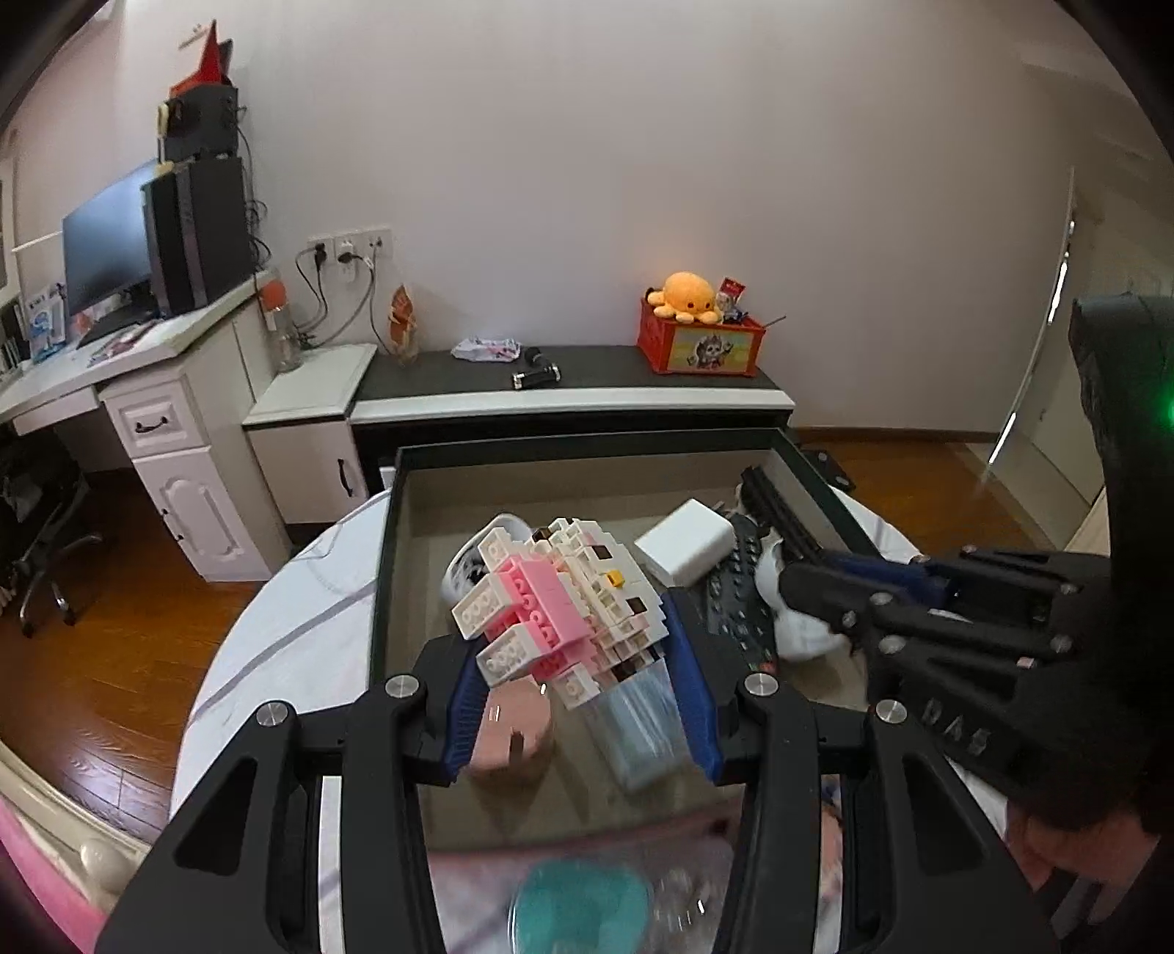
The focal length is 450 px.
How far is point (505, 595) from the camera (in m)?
0.09
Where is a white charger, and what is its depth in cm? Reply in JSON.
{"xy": [690, 541], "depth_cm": 25.5}
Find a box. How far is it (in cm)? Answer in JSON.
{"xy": [674, 349], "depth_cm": 118.3}
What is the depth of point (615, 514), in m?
0.32
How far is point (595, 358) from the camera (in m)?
1.27
